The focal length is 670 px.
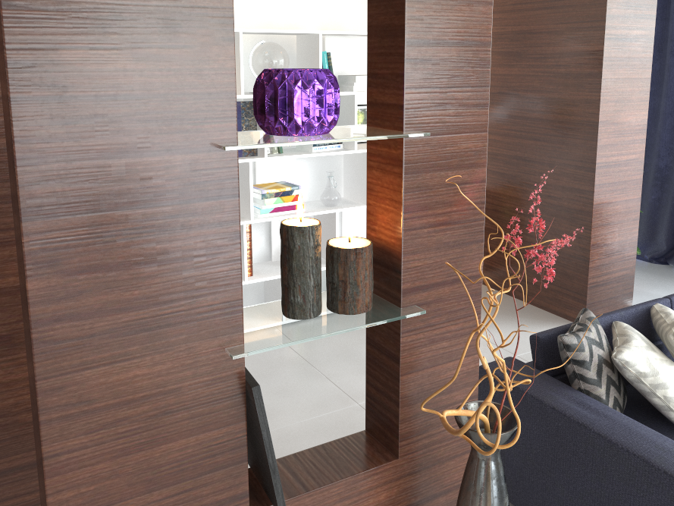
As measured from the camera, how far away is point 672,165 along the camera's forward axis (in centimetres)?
527

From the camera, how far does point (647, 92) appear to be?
13.3 ft

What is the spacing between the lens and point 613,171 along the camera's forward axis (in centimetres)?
405

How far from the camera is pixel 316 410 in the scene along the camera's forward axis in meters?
3.31

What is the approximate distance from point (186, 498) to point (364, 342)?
3.08 m

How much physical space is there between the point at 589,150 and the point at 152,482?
3.62 m

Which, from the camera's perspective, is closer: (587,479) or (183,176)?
(183,176)

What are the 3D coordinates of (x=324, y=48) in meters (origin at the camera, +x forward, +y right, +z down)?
(4.13, -0.08, -1.29)

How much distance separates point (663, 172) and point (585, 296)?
1832 mm

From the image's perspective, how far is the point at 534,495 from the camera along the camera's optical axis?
2.46 metres

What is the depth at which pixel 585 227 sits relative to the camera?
4103mm

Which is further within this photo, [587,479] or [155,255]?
[587,479]

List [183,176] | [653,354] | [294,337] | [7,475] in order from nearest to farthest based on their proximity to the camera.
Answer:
1. [183,176]
2. [294,337]
3. [7,475]
4. [653,354]

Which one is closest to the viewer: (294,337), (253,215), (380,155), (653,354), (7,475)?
(294,337)

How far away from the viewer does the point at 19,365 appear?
2.06 meters

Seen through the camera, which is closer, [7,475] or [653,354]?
[7,475]

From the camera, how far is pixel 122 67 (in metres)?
0.80

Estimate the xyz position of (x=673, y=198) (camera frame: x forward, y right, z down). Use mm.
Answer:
(5284, 2690, -435)

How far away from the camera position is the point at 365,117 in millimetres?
4405

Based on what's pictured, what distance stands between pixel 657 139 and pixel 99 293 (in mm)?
5397

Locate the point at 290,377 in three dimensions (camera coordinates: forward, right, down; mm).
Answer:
(3637, -244, 653)

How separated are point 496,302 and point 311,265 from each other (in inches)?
12.6

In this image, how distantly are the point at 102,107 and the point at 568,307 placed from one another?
13.1 ft
